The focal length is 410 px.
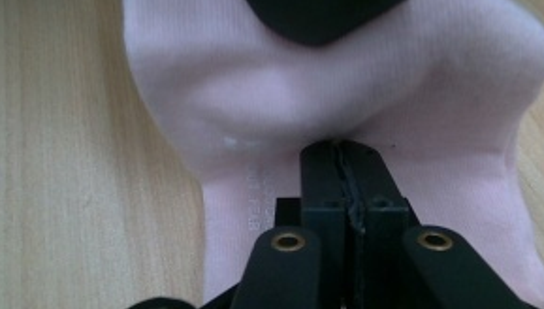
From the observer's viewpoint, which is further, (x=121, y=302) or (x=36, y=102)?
(x=36, y=102)

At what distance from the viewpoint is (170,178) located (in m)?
0.119

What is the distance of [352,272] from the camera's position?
0.231 feet

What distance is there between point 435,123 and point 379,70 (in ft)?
0.064

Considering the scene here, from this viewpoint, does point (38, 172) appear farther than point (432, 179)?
Yes

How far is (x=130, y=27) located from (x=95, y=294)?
0.221ft

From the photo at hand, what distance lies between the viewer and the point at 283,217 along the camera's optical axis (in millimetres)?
77

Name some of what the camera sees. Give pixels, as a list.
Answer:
- sock (467, 63)

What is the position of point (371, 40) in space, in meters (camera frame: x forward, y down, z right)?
(0.067, -0.019, 0.017)

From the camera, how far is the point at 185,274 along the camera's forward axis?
4.21 inches

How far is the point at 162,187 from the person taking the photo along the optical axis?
0.118 m

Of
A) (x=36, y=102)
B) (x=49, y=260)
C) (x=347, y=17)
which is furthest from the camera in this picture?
(x=36, y=102)

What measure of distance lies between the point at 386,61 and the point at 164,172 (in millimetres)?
74

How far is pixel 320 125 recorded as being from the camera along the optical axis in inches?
3.07

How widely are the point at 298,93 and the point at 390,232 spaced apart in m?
0.032

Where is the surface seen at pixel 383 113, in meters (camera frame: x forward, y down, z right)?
(0.077, -0.008, 0.021)

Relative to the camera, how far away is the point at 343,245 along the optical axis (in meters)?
0.069

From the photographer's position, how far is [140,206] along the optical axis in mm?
115
